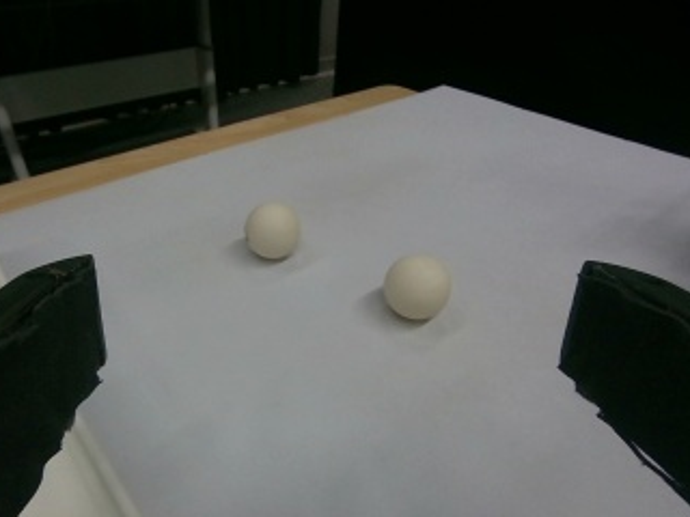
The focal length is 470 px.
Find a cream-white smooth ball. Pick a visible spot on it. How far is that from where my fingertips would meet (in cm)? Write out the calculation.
Where the fingertips would meet: at (328, 289), depth: about 11.4 cm
Cream-white smooth ball: at (417, 278), depth: about 27.4 cm
Ahead = object depth - fingertip depth = 27.4 - 11.4 = 16.0 cm
Right of the fingertips: about 6.5 cm
Down from the fingertips: about 0.4 cm
Total distance = sqrt(ahead^2 + right^2 + down^2) = sqrt(16.0^2 + 6.5^2 + 0.4^2) = 17.3 cm
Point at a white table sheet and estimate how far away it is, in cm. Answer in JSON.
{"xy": [287, 403], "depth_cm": 24.3}
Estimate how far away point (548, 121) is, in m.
0.582
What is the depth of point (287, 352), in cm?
27.1
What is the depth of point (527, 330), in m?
0.290
